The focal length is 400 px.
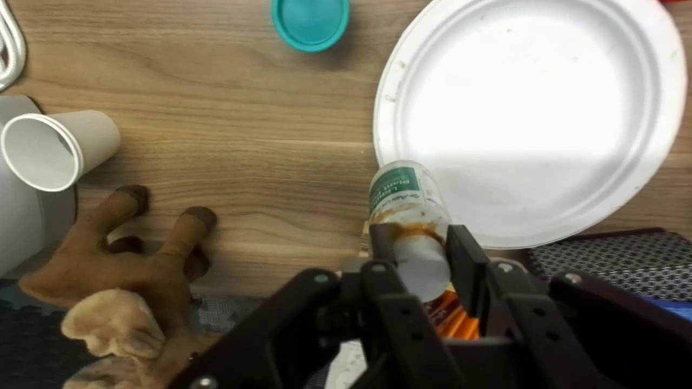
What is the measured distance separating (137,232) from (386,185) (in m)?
0.30

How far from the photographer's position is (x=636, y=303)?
0.11 m

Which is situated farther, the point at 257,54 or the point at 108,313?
the point at 257,54

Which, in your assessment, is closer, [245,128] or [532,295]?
[532,295]

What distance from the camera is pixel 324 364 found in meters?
0.12

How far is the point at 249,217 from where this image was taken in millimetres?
381

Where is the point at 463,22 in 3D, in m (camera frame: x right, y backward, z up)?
(0.084, -0.287, 0.127)

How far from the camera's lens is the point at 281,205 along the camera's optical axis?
37.2 cm

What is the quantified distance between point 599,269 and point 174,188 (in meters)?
0.37

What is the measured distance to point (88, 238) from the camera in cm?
31.1

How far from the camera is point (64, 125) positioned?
0.994 feet

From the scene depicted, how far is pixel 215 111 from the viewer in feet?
1.13

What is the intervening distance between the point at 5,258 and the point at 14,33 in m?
0.19

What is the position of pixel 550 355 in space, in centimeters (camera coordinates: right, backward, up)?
(4.2, -8.2, -3.3)

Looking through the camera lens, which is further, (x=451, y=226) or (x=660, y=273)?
(x=660, y=273)

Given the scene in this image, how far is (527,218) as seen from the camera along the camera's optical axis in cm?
33.8

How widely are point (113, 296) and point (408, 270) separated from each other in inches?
7.84

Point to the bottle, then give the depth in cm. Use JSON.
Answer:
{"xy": [400, 189], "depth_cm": 19.8}
